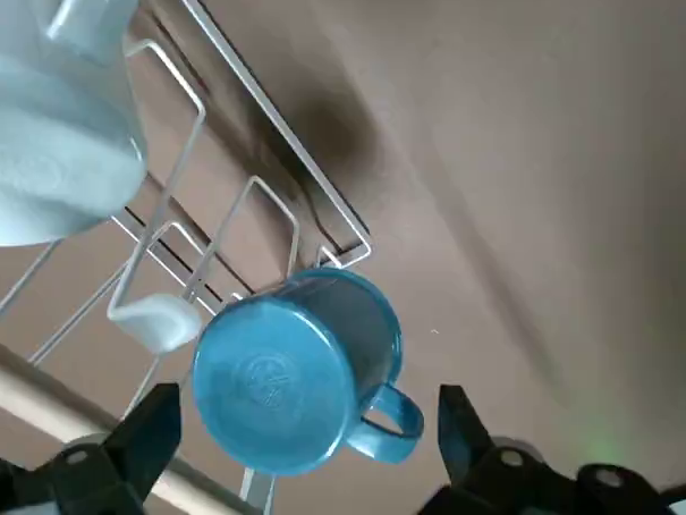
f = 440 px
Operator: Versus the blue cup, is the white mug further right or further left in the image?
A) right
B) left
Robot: B
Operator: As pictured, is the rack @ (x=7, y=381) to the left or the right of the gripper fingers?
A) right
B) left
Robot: B
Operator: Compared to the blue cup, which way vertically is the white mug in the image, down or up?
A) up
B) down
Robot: A
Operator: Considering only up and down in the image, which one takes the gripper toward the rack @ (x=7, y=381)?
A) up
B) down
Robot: A
